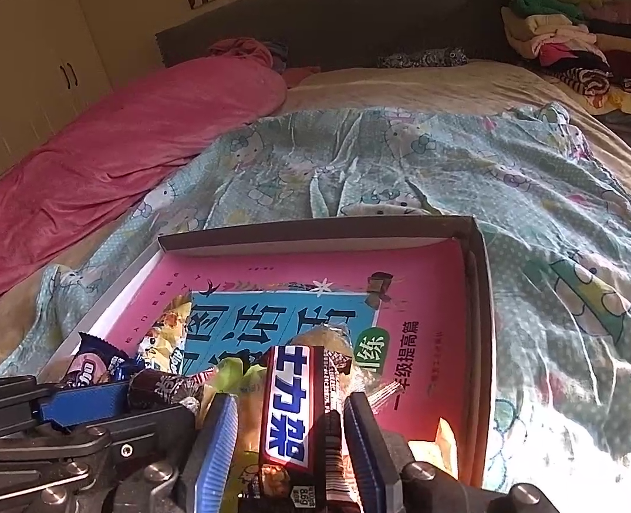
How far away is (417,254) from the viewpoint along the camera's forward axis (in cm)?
26.3

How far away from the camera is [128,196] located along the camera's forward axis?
647 mm

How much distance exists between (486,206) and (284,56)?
190.7 cm

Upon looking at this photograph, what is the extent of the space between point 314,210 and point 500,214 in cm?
18.7

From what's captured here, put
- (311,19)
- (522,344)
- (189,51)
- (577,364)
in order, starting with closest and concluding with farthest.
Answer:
1. (577,364)
2. (522,344)
3. (311,19)
4. (189,51)

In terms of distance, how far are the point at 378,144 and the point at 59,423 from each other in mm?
491

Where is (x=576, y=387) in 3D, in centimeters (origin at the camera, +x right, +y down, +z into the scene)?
(14.1, 6.3, 14.6)

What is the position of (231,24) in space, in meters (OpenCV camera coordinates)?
(-0.484, -1.471, 1.875)

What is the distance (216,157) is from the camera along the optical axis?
0.632 m

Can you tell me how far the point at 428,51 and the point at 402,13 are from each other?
0.324 m

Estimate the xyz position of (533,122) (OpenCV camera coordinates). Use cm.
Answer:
(34.0, -22.2, 46.2)

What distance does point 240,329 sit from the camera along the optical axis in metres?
0.247

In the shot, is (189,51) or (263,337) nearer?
(263,337)

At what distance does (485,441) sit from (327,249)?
0.681 ft

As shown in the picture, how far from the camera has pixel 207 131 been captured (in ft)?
2.631

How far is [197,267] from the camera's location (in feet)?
1.094

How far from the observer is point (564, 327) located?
0.579 ft

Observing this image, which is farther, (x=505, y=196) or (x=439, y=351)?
(x=505, y=196)

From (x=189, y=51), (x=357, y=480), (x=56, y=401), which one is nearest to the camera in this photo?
(x=357, y=480)

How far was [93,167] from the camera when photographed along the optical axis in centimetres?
60.7

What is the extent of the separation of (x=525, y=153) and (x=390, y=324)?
0.368 metres

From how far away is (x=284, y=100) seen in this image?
1.163m
